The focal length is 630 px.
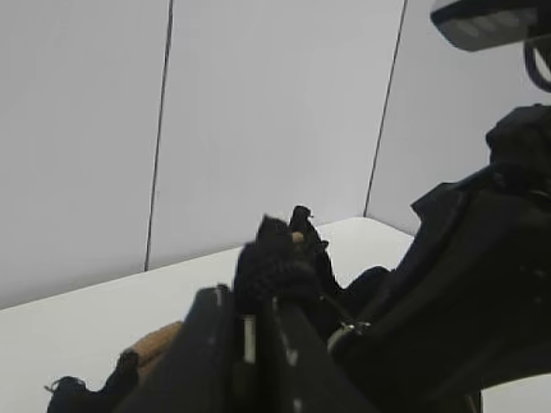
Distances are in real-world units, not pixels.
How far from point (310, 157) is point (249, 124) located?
0.455 feet

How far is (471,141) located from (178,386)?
850mm

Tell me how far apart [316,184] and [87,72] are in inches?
16.01

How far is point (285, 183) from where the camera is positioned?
83.0 cm

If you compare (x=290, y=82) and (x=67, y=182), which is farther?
(x=290, y=82)

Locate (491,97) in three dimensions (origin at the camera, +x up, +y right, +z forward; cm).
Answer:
(14.5, 28.5, 85.1)

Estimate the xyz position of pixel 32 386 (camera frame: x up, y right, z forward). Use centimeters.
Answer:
(-13.2, -17.8, 46.0)

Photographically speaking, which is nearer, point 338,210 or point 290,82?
point 290,82

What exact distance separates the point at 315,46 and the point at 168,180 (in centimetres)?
26.5

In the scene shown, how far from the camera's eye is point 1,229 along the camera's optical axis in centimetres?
54.7

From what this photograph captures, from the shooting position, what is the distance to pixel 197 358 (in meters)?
0.091

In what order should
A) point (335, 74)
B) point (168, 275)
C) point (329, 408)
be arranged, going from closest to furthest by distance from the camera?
point (329, 408)
point (168, 275)
point (335, 74)

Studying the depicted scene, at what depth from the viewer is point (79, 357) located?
0.504m

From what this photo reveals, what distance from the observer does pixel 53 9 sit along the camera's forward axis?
20.29 inches

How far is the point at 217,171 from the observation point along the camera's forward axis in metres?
0.727

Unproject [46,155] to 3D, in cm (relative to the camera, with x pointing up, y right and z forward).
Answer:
(4.6, -20.7, 55.7)

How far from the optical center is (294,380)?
0.283ft

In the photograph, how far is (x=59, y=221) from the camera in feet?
1.934

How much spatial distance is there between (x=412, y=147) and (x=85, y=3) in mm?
557

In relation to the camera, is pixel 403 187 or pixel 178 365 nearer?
pixel 178 365

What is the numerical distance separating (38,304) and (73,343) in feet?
0.235

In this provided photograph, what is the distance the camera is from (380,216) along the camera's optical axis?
3.272 feet

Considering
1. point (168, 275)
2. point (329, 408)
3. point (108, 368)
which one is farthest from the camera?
point (168, 275)
